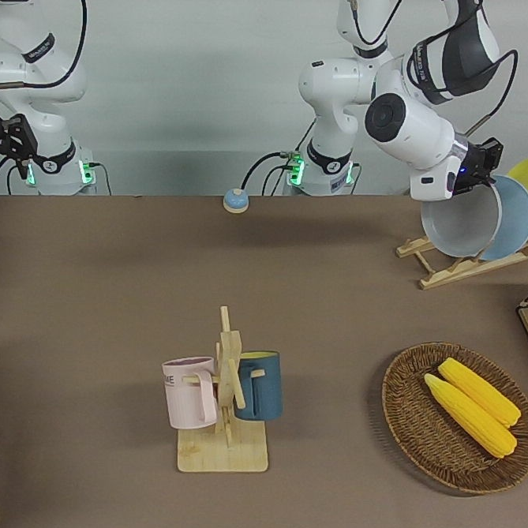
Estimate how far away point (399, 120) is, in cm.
71.8
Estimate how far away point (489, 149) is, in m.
0.86
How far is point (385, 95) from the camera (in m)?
0.73
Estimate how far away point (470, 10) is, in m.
0.70
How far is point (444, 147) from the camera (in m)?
0.77
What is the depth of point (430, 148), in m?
0.76
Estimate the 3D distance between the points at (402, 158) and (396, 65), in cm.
14.5
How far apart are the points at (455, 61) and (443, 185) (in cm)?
19.4
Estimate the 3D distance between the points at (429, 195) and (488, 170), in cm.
18.3
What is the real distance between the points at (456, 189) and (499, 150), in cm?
9.4
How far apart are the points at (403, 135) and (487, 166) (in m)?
0.29
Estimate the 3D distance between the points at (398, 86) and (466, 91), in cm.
9.8
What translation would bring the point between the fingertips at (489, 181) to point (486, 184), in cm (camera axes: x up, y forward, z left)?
-0.9, -1.5, 1.5
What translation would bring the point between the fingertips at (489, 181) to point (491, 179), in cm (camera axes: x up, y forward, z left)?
-0.2, -2.2, 1.0
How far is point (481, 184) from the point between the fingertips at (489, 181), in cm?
2.7
